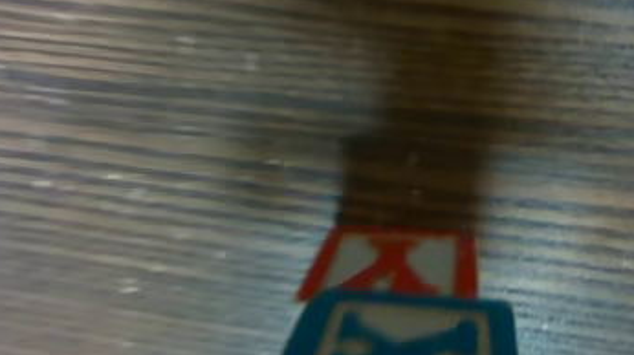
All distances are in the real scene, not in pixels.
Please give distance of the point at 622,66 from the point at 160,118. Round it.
9 cm.

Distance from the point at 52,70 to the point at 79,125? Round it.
1 cm.

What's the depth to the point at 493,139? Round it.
11 cm.

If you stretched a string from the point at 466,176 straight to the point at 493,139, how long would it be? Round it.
1 cm.

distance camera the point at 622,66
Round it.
10 cm.

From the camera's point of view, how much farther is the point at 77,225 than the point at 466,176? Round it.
3 cm.

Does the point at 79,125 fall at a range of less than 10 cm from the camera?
No.

